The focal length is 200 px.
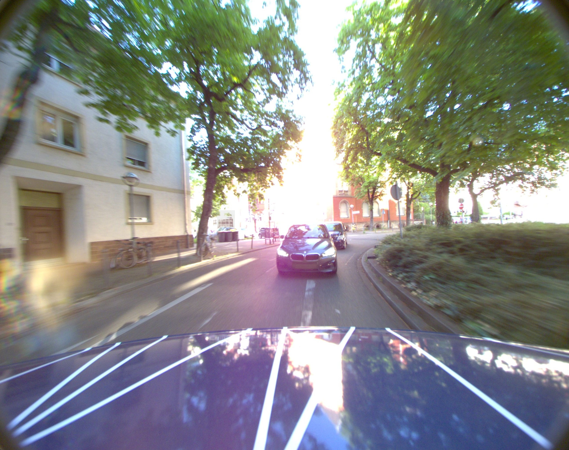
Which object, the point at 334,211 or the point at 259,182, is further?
the point at 334,211

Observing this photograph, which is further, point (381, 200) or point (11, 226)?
point (381, 200)

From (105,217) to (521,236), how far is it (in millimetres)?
14962

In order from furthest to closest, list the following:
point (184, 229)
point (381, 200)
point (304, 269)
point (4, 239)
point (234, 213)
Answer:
point (234, 213), point (381, 200), point (184, 229), point (4, 239), point (304, 269)

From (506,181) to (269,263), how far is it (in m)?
18.9

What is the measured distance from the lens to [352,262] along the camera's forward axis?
8301 millimetres

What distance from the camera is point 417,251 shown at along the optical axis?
4.59 metres

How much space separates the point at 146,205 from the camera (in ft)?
37.6

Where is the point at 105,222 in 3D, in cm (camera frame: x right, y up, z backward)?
(-850, 25, -944)

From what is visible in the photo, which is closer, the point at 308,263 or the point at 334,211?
the point at 308,263

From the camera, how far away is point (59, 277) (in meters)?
7.16

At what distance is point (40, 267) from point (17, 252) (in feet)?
3.61

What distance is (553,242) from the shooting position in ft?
13.0

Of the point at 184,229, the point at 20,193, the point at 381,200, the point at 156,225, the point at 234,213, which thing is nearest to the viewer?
the point at 20,193

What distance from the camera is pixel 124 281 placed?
6439mm

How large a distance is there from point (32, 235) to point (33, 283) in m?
2.61

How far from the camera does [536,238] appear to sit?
4.48 m

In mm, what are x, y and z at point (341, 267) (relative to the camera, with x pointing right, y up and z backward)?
(2078, -1485, -7405)

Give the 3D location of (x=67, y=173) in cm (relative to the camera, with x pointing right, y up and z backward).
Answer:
(-893, 220, -820)

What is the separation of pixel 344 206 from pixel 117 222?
26212 millimetres

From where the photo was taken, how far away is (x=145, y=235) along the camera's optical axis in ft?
36.7

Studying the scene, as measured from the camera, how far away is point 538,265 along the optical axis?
4.01 meters

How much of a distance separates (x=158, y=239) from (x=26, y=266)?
4937mm
